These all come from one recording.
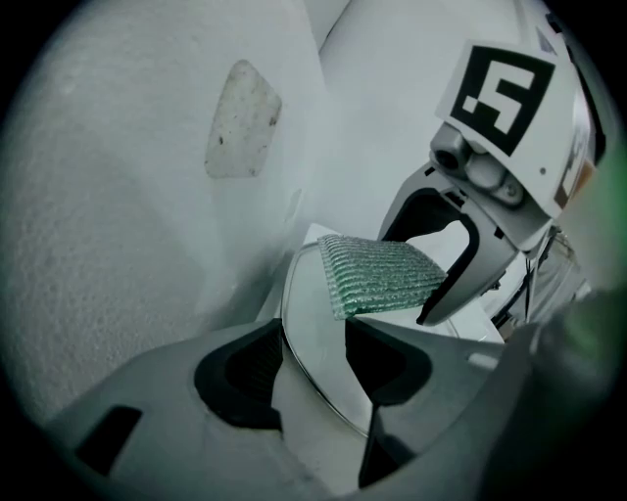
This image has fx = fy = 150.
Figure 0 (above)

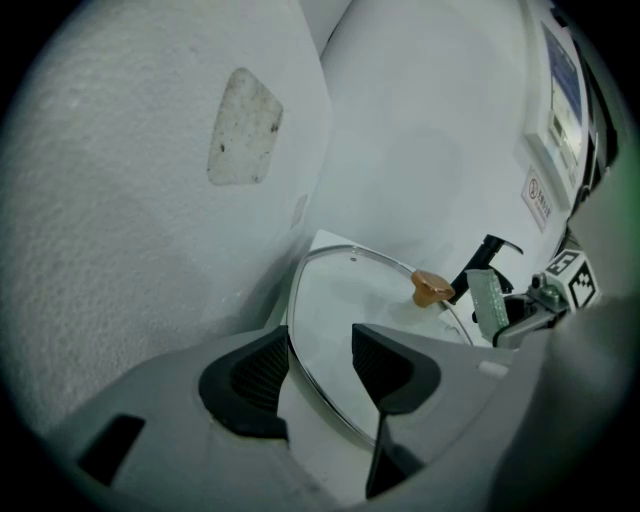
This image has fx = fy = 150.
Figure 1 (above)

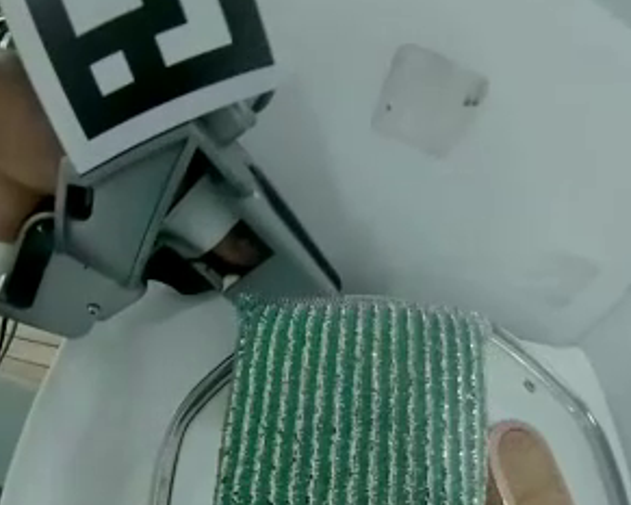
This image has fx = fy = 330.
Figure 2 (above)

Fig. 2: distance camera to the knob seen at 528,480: 84 mm
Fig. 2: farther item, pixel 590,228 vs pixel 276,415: Pixel 590,228
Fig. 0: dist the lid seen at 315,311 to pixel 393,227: 122 mm
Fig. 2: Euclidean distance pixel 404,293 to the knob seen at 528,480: 200 mm
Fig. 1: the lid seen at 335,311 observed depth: 165 mm
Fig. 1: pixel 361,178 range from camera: 297 mm
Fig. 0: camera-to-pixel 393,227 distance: 147 mm
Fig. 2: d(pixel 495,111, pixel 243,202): 171 mm
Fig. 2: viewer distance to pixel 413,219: 242 mm
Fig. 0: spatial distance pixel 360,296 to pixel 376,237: 306 mm
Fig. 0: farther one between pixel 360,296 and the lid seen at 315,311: The lid seen at 315,311
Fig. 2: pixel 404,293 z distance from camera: 279 mm
